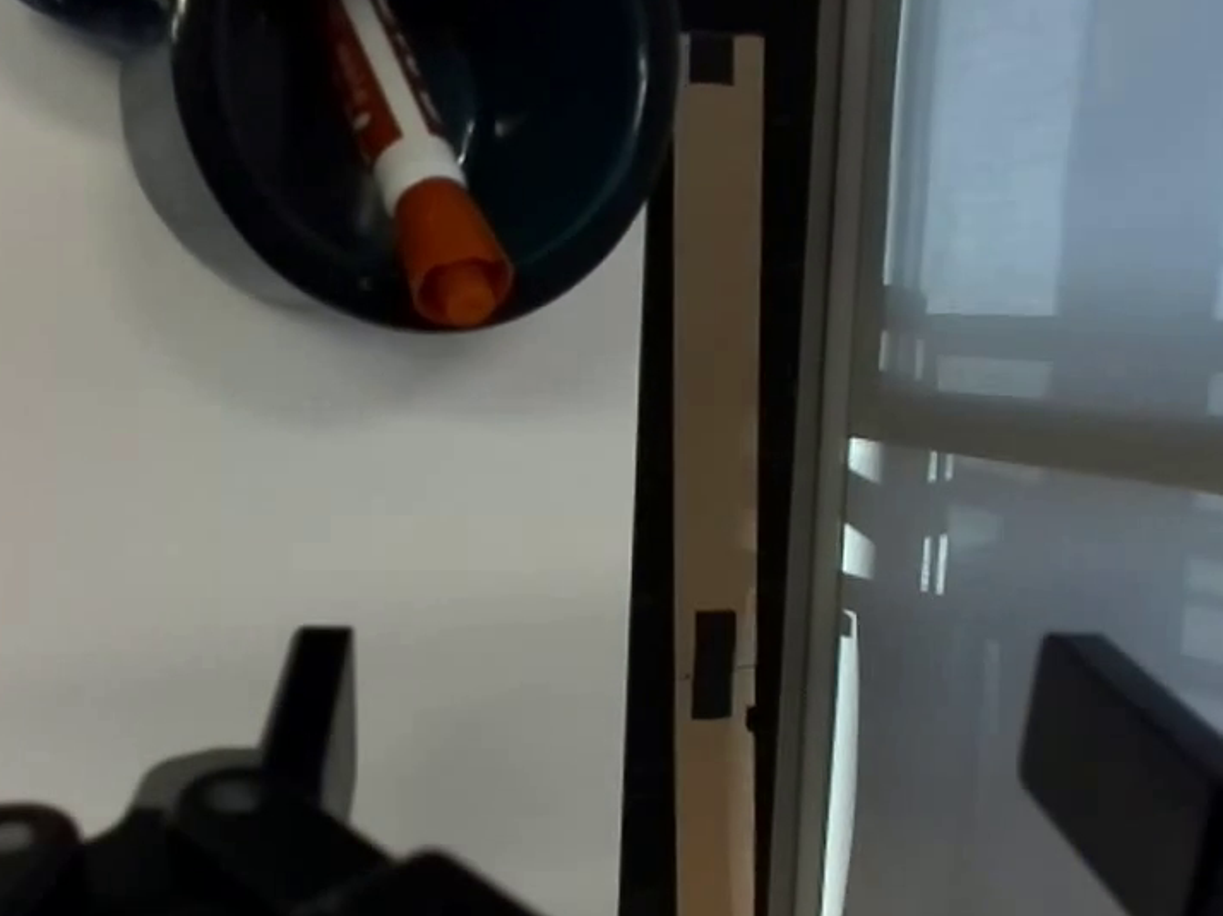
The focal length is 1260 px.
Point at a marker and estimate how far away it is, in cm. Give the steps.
Pixel: (459, 269)
Edge pixels: (365, 157), (439, 122)
Size in the image = sqrt((439 - 365)^2 + (157 - 122)^2) = 82 px
True size: about 1.6 cm
Depth = focal length * true size / size in the image = 1260 * 1.6 / 82 = 24.6 cm
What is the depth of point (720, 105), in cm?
115.5
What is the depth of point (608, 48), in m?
0.271
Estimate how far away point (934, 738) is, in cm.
121.9
